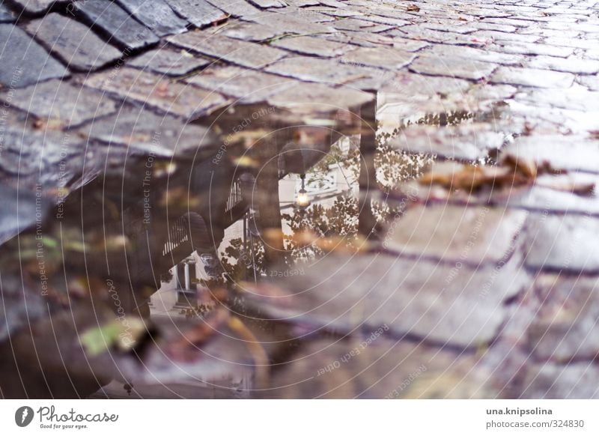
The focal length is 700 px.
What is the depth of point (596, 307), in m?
0.510
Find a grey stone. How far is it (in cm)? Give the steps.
Pixel: (397, 299)
Edges: (244, 294), (520, 290)
Span in the image = √((520 - 244)² + (294 - 290)²) = 276 px
Physical span ≈ 20.0 cm
Distance = focal length · physical span / span in the image = 700 · 20.0 / 276 = 50.7 cm
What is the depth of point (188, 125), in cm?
51.4
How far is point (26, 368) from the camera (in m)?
0.507
